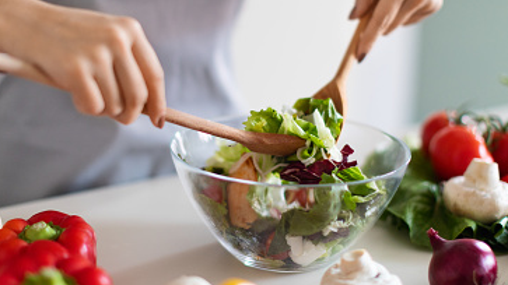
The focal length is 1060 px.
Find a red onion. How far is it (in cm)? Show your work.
Location: (459, 266)
Endpoints: (430, 263), (497, 268)
Size in pixels = sqrt((497 - 430)^2 + (268 - 263)^2) = 67 px
Actual size ≈ 5.5 cm
Depth = focal length * actual size / size in pixels = 1060 * 5.5 / 67 = 87.0 cm
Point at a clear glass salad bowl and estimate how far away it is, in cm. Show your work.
Location: (291, 204)
Endpoints: (193, 204), (395, 190)
Size in pixels = sqrt((395 - 193)^2 + (204 - 190)^2) = 202 px
Actual size ≈ 17.2 cm
Depth = focal length * actual size / size in pixels = 1060 * 17.2 / 202 = 90.3 cm
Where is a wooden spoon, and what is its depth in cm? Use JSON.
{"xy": [172, 113], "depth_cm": 87.8}
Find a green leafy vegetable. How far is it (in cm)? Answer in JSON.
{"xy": [497, 234], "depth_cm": 96.4}
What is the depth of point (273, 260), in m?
0.92
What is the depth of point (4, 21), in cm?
82.8
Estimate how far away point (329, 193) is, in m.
0.87
